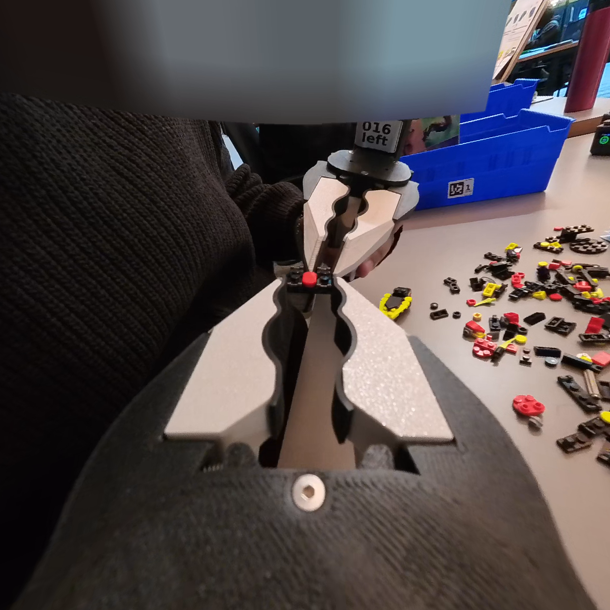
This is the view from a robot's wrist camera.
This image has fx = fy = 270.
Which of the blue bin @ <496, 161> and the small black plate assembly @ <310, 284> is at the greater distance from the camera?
The blue bin.
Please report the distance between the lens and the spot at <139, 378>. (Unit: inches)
6 in.
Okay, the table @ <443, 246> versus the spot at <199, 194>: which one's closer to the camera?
The spot at <199, 194>.
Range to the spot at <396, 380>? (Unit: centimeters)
8 cm.
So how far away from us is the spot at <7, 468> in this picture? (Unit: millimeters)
123 mm.
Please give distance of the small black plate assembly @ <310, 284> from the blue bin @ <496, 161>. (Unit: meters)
0.48 m.
